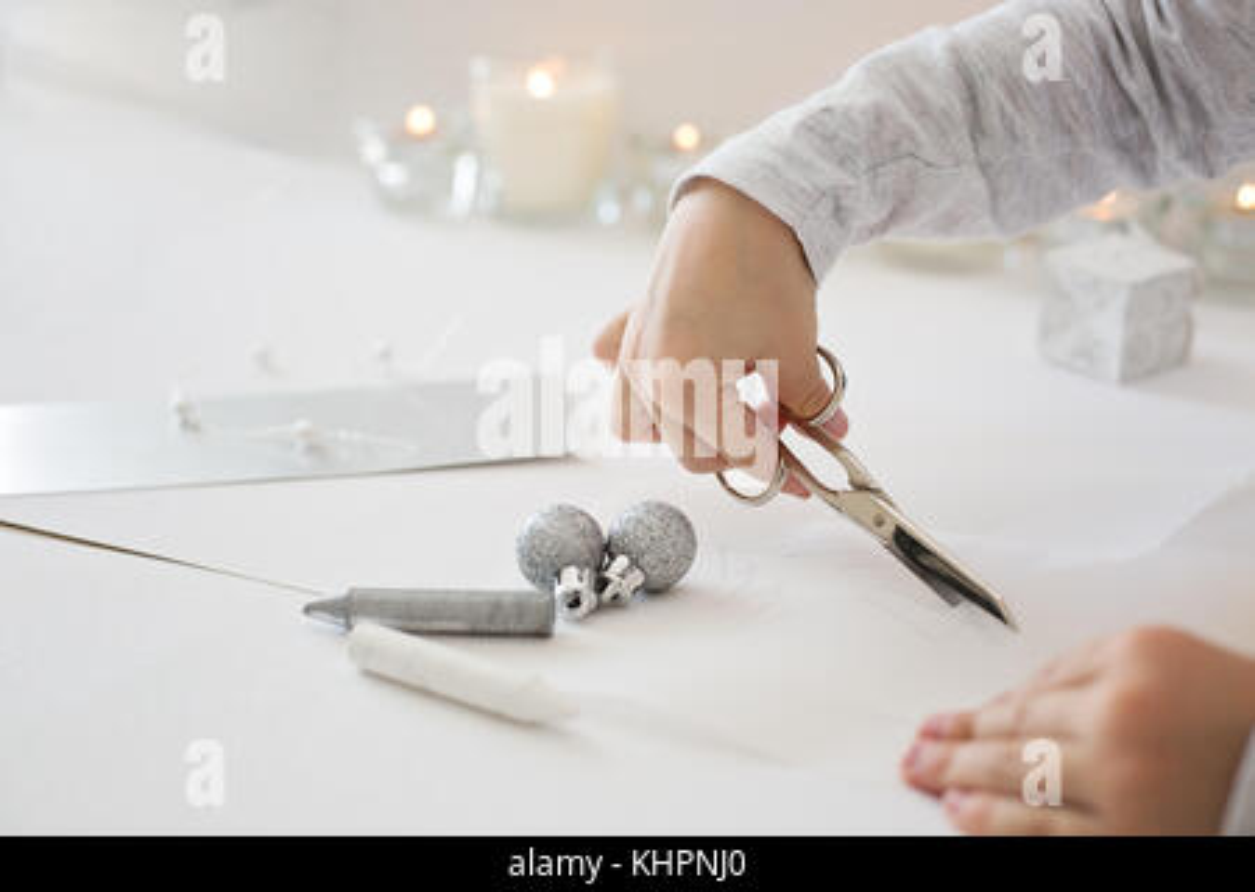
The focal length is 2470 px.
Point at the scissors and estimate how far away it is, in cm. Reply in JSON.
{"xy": [874, 508], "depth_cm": 78.2}
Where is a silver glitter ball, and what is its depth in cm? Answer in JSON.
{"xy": [653, 542], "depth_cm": 76.9}
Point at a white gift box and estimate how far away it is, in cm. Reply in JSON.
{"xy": [1119, 308], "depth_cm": 94.8}
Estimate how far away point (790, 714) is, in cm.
71.6
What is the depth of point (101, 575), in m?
0.79
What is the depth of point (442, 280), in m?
1.08
